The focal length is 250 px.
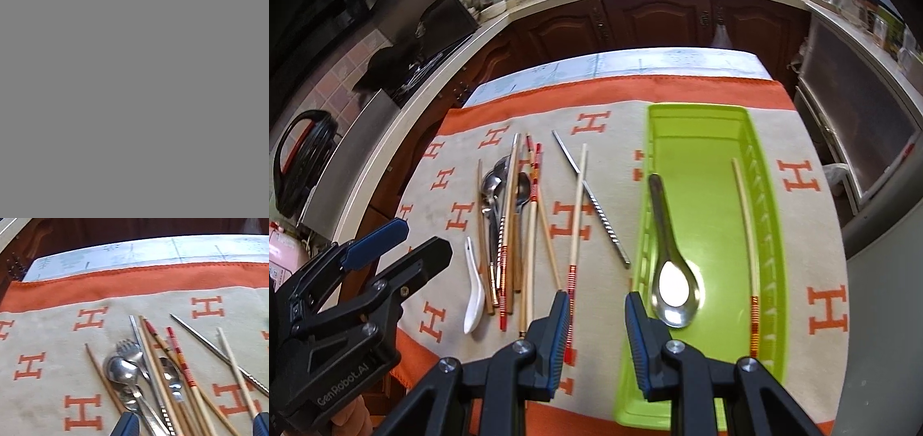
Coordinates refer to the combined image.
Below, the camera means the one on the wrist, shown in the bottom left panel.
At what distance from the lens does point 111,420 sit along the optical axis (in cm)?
24.6

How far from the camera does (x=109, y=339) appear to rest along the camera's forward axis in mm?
326

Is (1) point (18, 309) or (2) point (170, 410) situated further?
(1) point (18, 309)

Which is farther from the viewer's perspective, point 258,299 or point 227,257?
point 227,257

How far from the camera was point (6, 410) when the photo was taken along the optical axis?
0.274m

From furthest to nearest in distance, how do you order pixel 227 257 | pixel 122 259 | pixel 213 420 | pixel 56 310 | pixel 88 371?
pixel 122 259 → pixel 227 257 → pixel 56 310 → pixel 88 371 → pixel 213 420

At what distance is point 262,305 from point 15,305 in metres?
0.409

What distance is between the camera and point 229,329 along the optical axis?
0.305 meters

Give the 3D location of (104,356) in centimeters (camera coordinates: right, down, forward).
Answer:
(-3.8, 3.6, 30.8)

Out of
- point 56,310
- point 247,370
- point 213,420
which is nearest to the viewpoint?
point 213,420

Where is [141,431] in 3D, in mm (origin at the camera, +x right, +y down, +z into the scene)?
(4, 103, 234)

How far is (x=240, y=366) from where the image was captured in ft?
0.867

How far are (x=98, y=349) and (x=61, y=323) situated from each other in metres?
0.086

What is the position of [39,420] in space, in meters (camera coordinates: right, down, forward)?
(-0.115, 0.102, 0.259)

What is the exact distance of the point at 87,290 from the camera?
40.9 centimetres

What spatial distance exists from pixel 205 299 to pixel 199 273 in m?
0.068

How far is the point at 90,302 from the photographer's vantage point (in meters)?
0.386

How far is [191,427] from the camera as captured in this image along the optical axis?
0.717 ft

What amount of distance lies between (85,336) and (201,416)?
0.186 metres

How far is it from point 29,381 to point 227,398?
243 millimetres

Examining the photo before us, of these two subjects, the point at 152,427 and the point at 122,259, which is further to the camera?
the point at 122,259

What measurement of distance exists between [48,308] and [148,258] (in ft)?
0.673

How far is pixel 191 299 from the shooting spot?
13.99 inches
